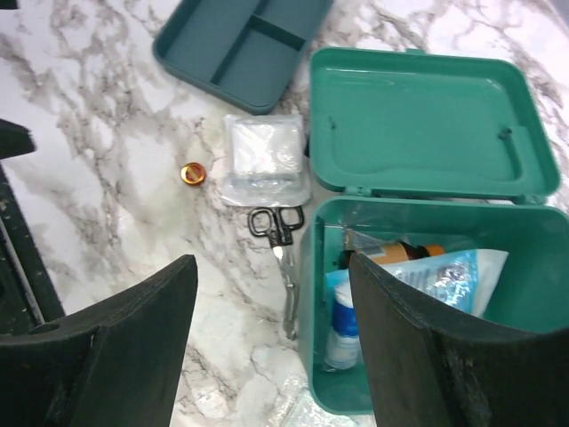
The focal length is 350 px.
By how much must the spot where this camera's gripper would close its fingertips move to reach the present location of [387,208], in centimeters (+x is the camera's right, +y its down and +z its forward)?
(9.0, -2.5, 14.4)

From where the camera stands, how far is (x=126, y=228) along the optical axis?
0.377 m

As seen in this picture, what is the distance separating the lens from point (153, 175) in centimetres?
39.0

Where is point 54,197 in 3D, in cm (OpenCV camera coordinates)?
(-25.4, -1.9, 37.8)

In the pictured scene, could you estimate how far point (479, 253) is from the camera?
0.331 m

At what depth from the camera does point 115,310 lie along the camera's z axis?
8.8cm

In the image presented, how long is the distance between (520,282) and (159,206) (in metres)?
0.376

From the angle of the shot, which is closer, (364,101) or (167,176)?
(364,101)

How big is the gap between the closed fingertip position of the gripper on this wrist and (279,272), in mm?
234

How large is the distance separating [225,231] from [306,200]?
0.313ft

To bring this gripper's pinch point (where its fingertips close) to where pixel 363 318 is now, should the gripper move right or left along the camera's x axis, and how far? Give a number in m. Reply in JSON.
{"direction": "right", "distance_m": 0.032}

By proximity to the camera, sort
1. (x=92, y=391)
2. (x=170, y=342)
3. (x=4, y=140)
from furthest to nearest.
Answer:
(x=4, y=140), (x=170, y=342), (x=92, y=391)

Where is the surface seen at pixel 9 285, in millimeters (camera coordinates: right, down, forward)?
(-289, 73, 359)

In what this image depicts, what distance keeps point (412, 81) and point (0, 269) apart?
0.471 meters

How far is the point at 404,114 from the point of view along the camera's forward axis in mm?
340

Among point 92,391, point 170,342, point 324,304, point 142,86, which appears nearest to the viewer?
point 92,391

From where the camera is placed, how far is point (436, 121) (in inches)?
13.39

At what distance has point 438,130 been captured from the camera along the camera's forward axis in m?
0.335

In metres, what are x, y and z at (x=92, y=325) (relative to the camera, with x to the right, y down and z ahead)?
(-0.043, 0.024, 0.077)

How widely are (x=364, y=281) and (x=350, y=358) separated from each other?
0.756 feet

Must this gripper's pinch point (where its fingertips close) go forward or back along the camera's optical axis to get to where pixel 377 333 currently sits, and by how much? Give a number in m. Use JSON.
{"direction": "back", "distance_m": 0.047}

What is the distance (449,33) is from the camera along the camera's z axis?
451 millimetres

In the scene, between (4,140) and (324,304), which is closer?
(4,140)

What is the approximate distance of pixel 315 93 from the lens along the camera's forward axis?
335mm

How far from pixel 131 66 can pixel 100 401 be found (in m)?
0.431

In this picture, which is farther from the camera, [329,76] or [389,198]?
[329,76]

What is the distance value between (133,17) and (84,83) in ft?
0.339
